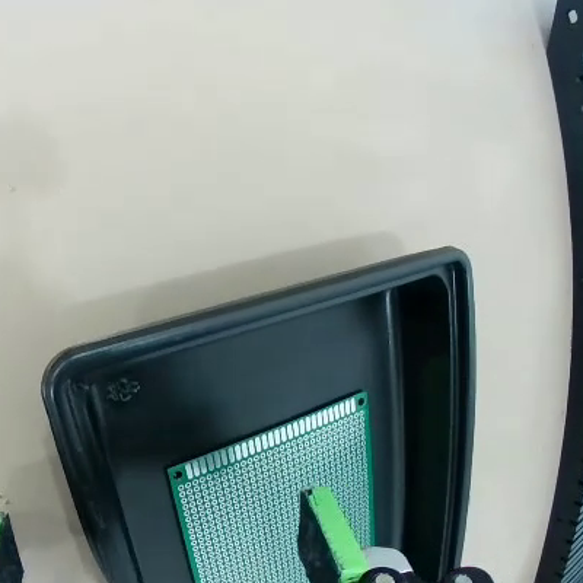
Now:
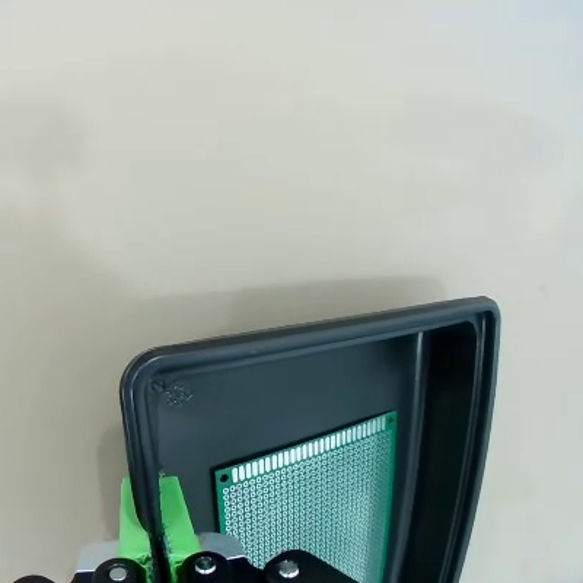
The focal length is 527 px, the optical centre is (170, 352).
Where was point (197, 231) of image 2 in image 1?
out of view
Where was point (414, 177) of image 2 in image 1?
[63, 230]
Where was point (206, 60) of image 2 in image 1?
out of view
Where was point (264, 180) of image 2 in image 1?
out of view
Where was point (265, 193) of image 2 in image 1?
out of view
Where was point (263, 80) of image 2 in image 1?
out of view
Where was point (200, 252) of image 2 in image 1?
out of view
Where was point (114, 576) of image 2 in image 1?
on the gripper
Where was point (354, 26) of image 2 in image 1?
out of view
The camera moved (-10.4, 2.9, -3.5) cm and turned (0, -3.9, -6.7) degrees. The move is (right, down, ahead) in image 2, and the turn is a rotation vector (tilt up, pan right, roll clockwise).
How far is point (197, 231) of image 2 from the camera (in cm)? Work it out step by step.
In image 1: out of view, so can't triangulate
Depth by eye: about 15.5 cm
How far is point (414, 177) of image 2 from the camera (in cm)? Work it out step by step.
In image 1: (63, 230)
Lens distortion: too large to triangulate
Depth by eye: about 17.1 cm
